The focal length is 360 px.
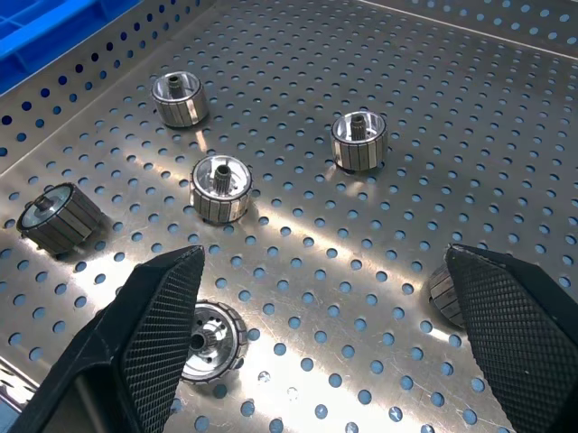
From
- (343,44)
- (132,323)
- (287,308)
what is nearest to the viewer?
(132,323)

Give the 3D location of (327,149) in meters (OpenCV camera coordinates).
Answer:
(0.033, -0.048, 0.263)

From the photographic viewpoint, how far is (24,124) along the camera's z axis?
24.8 cm

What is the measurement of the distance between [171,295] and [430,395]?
0.512ft

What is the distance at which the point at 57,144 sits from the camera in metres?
0.26

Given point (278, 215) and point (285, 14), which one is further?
point (285, 14)

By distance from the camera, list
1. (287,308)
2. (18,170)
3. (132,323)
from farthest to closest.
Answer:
(18,170) → (287,308) → (132,323)

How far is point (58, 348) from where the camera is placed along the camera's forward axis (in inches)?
7.29

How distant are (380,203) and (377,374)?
0.354 ft

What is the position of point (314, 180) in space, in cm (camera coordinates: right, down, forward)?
(2.2, -2.3, 24.7)

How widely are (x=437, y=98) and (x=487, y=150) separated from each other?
62 mm

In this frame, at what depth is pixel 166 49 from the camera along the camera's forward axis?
32.9cm

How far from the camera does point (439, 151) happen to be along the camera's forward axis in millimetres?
266

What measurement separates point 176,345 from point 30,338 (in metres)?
0.16

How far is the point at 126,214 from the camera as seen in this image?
231mm

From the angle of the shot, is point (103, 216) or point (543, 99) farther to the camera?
point (543, 99)

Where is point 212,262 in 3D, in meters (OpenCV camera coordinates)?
(-0.042, 0.028, 0.213)

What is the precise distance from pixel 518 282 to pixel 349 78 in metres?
0.27

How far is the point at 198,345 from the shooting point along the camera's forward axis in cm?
16.3

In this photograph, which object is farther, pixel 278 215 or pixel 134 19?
pixel 134 19

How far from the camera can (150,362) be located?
6.7 cm

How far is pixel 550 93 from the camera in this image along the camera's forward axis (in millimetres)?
300

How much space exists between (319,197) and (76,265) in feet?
0.51
